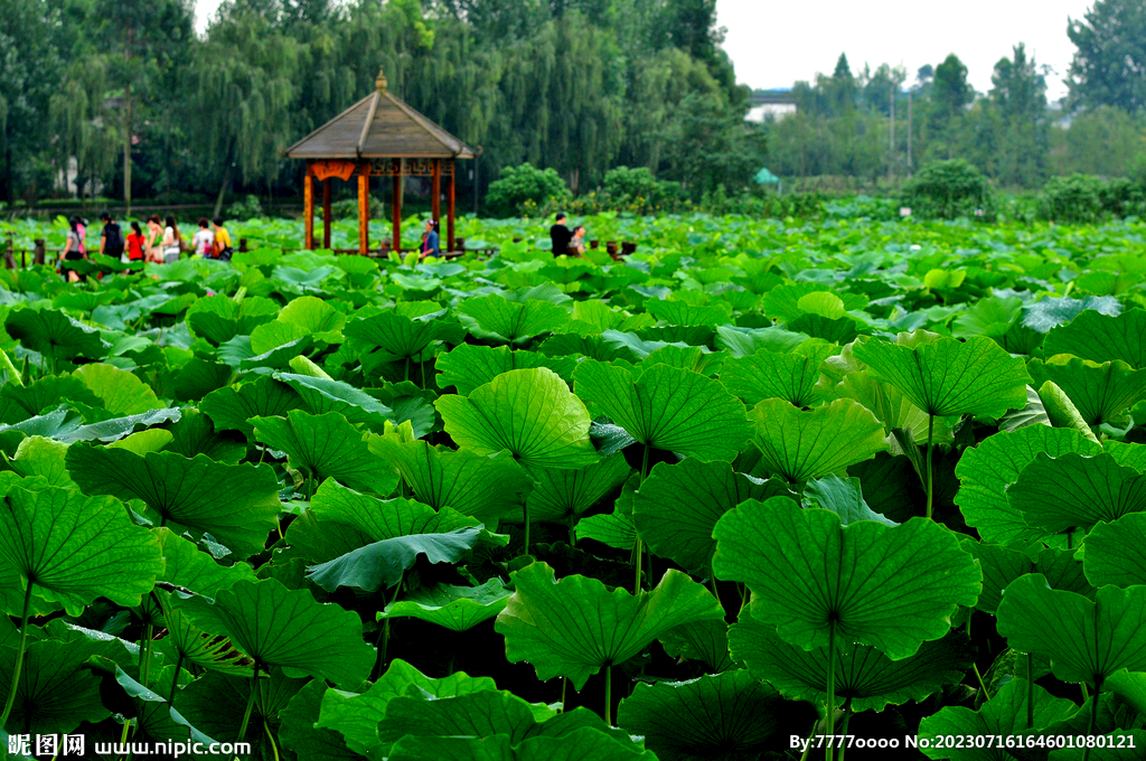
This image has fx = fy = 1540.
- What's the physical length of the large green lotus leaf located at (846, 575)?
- My estimate is 0.60 m.
